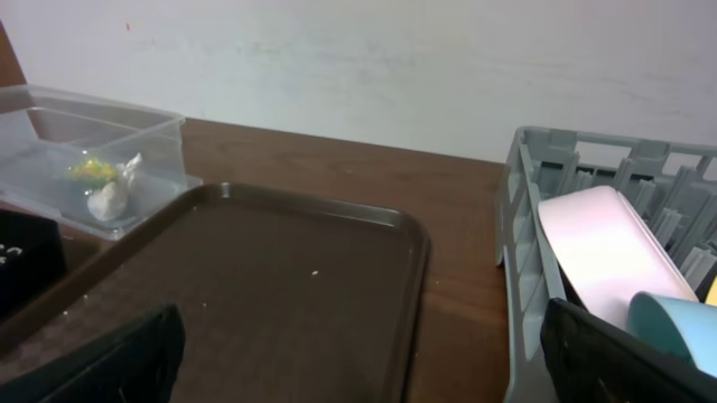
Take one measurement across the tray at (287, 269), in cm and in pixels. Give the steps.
Actual size: about 30.8 cm
Opposite edges: (67, 276), (415, 317)
Apparent size = sqrt((415 - 67)^2 + (317 - 276)^2) = 350 px
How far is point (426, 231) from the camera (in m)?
0.40
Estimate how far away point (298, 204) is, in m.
0.45
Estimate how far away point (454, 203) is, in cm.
47.5
